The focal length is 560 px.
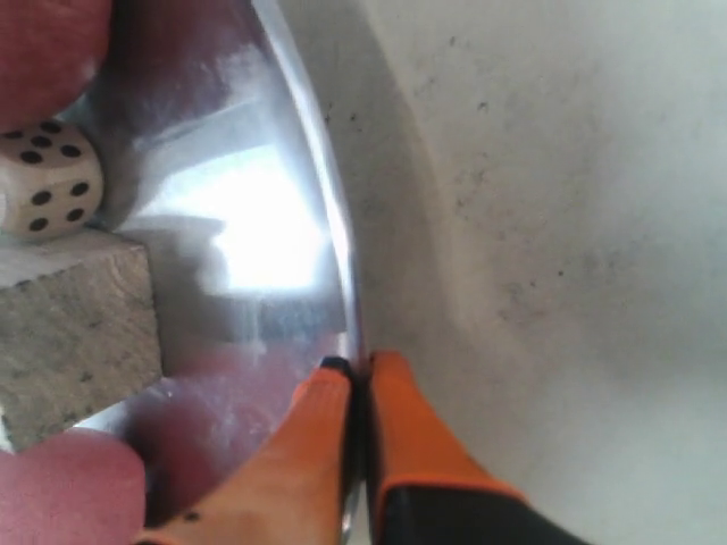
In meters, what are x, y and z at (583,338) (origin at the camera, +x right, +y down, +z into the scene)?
(0.054, 0.022, 0.138)

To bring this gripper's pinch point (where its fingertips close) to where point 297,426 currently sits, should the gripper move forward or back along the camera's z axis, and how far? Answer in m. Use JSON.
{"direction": "back", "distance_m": 0.034}

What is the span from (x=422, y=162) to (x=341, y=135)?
3.1 cm

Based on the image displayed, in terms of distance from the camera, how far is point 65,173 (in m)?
0.154

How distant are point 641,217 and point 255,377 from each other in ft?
0.346

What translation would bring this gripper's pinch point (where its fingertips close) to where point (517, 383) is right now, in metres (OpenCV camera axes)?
(0.042, 0.004, 0.030)

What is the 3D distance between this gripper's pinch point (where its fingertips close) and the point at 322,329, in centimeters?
2.5

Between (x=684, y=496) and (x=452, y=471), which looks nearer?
(x=452, y=471)

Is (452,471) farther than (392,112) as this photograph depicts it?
No

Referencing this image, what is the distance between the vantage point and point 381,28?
6.20 inches

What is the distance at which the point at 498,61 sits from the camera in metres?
0.138

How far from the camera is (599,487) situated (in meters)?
0.141

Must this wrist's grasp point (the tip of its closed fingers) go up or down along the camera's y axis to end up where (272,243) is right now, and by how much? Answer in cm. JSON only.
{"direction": "up", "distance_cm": 3.3}

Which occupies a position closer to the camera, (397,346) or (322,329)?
(322,329)

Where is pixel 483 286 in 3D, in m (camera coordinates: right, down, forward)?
(0.033, 0.010, 0.152)

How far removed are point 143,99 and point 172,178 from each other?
22 mm

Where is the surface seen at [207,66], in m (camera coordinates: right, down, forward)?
(-0.038, -0.045, 0.139)

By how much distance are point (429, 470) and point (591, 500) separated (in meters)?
0.090

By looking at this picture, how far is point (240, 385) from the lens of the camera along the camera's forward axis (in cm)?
15.9

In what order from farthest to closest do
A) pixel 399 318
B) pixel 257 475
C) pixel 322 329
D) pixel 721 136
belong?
pixel 399 318
pixel 322 329
pixel 721 136
pixel 257 475

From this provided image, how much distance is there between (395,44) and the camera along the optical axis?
155mm

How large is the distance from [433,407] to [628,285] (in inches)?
2.67

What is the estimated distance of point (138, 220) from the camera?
0.164 m

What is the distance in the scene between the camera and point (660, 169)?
12.1 cm

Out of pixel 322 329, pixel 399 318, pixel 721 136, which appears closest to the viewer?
pixel 721 136

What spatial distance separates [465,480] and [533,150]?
8.9 centimetres

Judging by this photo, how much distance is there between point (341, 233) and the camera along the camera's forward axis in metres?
0.120
